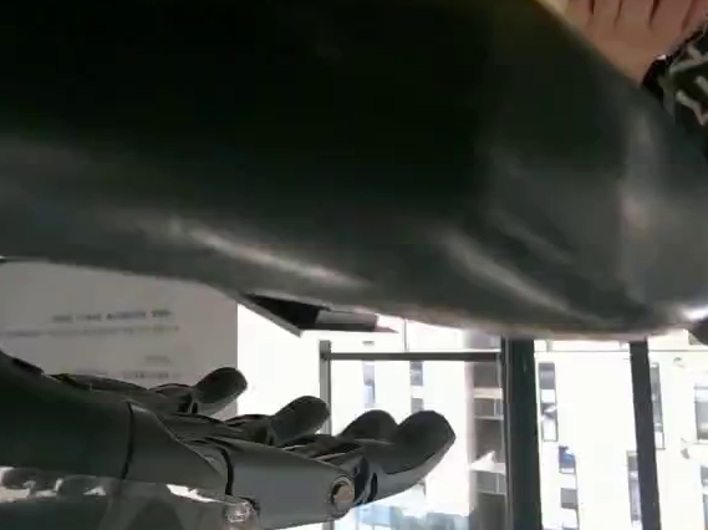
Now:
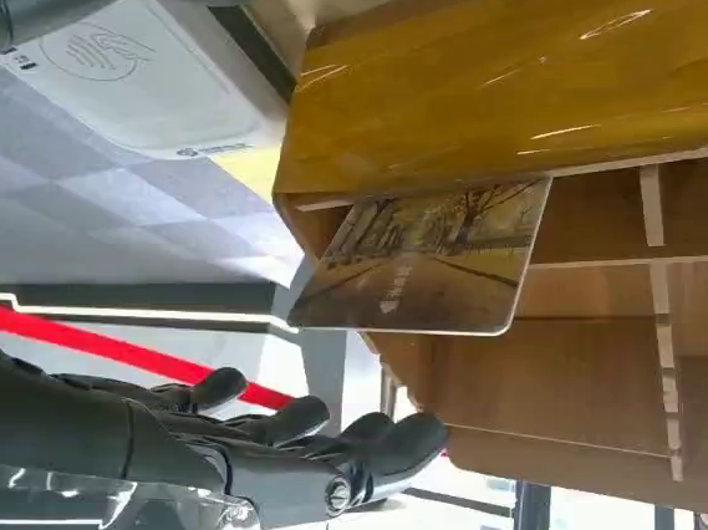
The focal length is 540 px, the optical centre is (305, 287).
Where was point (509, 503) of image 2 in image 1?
[494, 349]
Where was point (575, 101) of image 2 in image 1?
out of view
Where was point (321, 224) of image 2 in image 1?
out of view
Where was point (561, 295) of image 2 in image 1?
out of view
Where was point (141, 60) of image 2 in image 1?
out of view
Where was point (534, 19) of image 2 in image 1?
out of view
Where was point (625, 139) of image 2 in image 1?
out of view
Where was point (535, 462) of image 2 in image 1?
out of view
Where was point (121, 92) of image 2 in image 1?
out of view
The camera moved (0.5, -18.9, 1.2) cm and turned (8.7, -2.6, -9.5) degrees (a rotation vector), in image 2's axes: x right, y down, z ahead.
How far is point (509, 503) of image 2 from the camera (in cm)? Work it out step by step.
Match in image 1: (494, 349)
Lens distortion: small
With the camera's turn undone = (494, 349) rotated by (-8.7, 2.6, 9.5) degrees = (508, 470)
Shift in y = 470 - 503 = -33 px
Pixels from centre = 470 - 287 = 183 px
Depth = (focal length * move down - pixels from centre * move ahead) / shift = (540 * (-18.9) - 183 * 1.2) / (-33) = (-10206 - 219.6) / (-33) = -10425.6 / (-33) = 315.9 cm
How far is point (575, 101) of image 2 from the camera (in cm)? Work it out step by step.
Match in image 1: out of view, so can't triangulate
Depth ≈ 12.2 cm
